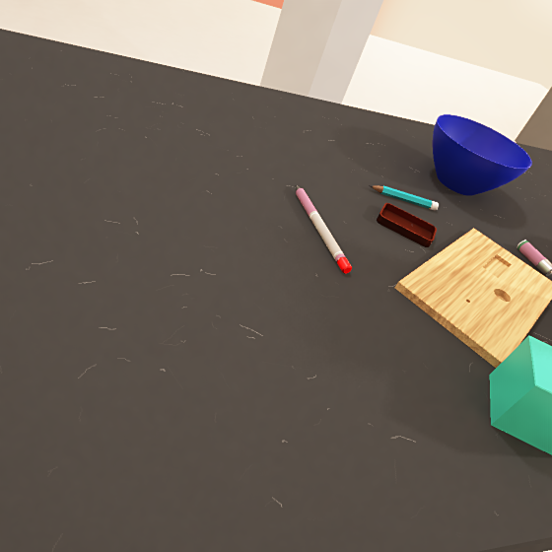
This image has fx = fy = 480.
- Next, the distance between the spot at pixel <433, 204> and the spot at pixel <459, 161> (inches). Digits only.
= 3
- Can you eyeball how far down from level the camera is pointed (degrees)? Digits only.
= 39
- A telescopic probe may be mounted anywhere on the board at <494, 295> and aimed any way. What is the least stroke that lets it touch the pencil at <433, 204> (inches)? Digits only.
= 2
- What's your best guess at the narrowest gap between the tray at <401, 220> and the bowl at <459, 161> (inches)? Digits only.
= 5
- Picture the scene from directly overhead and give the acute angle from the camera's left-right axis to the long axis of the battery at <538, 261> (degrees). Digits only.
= 67
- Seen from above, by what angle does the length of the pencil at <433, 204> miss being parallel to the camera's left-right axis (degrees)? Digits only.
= 3
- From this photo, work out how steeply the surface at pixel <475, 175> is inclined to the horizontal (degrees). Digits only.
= 63
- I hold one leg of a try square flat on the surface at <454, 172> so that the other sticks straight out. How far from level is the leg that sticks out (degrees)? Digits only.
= 32
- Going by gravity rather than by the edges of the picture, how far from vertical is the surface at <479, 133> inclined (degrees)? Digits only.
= 17
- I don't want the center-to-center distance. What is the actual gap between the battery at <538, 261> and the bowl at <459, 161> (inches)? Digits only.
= 3
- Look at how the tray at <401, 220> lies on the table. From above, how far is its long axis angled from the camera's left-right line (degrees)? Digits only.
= 24
